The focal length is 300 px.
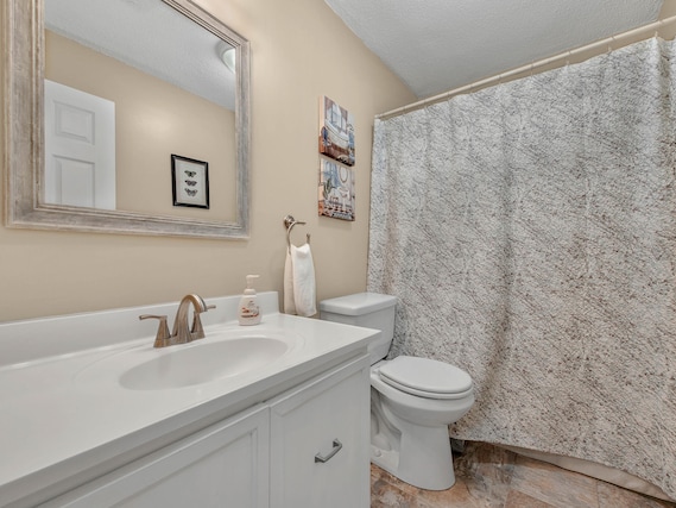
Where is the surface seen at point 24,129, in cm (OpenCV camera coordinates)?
(-74, -30, 72)

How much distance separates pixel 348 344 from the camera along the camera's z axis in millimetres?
839

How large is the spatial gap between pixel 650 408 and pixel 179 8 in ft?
7.53

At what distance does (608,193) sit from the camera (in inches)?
50.4

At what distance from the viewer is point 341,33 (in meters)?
1.69

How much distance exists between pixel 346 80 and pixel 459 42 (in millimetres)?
752

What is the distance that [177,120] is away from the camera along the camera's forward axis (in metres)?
1.01

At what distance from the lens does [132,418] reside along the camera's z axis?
47cm

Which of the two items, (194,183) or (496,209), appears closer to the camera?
(194,183)

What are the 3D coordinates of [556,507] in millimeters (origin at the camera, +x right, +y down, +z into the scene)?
(889, 1027, 1206)

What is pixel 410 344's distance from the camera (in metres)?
1.75

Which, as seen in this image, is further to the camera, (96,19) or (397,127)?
(397,127)

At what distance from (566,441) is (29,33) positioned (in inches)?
92.1

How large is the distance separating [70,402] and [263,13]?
147cm

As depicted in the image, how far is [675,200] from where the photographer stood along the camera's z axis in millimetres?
1140

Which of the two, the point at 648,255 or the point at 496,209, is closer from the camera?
the point at 648,255

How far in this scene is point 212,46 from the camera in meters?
1.10

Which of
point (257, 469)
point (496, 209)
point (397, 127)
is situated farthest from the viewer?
point (397, 127)

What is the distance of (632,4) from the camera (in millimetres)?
1526

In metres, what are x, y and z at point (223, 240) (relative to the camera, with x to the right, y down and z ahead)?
(-0.43, -0.05, 1.13)

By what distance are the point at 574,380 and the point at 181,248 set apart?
1.72 metres

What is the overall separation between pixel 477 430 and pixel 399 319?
26.2 inches

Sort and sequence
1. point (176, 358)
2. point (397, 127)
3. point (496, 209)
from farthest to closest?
point (397, 127) → point (496, 209) → point (176, 358)
